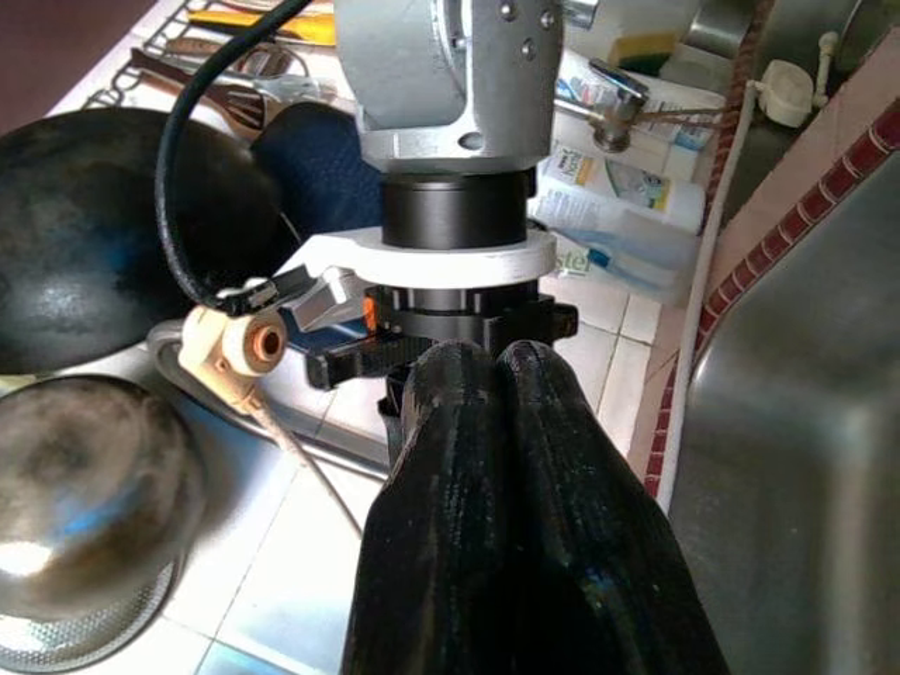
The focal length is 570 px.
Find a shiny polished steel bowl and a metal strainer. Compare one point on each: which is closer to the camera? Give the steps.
Shiny polished steel bowl: at (101, 470), depth ≈ 38.8 cm
Metal strainer: at (63, 646), depth ≈ 43.3 cm
Depths: 38.8 < 43.3
Answer: shiny polished steel bowl
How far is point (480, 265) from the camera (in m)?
0.177
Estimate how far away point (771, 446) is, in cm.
43.6
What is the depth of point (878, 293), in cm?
36.2
